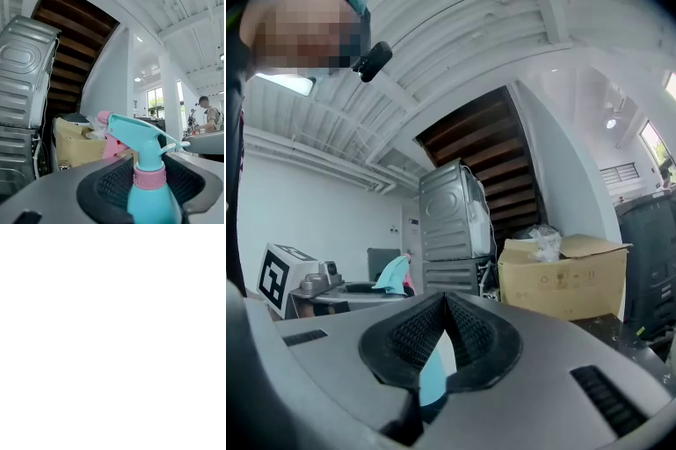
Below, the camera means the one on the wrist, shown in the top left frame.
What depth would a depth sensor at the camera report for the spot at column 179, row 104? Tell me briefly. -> 4.7 ft.
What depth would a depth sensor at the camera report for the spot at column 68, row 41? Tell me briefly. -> 4.6 ft.
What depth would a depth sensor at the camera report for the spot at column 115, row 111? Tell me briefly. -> 3.9 ft.
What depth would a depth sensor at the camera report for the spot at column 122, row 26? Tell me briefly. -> 4.7 ft.
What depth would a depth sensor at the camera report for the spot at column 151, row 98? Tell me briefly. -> 13.2 ft.
